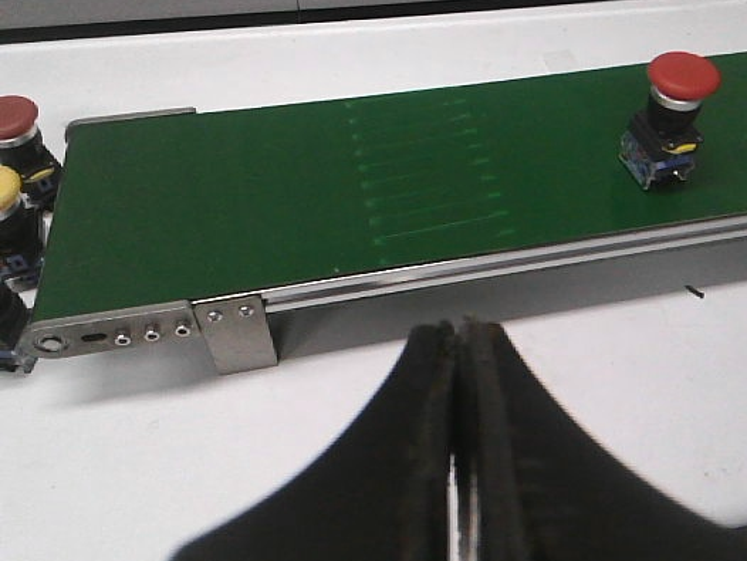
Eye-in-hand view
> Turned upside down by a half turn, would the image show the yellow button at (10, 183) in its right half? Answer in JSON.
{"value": "yes"}
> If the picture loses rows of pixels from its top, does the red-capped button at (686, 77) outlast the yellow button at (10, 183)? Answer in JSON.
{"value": "no"}
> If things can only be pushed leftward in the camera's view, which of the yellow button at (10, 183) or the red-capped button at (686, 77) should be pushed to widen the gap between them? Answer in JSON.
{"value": "the yellow button"}
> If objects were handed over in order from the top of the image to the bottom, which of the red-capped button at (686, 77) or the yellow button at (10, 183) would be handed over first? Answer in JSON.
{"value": "the red-capped button"}
